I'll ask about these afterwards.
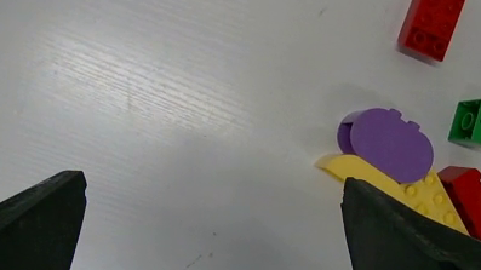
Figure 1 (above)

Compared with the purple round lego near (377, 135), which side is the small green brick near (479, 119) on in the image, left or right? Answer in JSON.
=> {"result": "right"}
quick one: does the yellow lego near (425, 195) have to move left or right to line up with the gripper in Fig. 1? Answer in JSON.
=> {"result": "left"}
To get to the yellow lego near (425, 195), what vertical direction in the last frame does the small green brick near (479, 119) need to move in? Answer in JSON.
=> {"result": "down"}
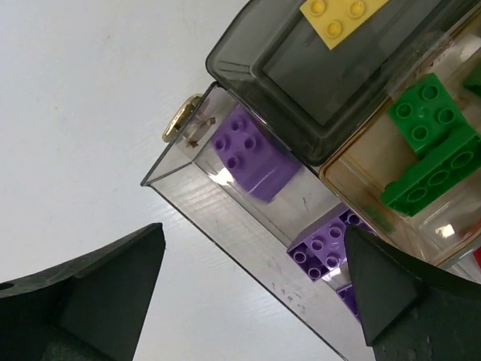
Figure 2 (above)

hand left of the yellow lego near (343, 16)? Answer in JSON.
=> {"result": true}
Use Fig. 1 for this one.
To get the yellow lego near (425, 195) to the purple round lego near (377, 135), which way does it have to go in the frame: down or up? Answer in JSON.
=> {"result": "up"}
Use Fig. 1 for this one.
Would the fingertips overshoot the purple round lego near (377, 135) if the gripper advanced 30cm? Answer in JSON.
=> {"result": true}
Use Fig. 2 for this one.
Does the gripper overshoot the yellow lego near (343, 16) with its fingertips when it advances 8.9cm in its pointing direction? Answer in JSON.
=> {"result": false}
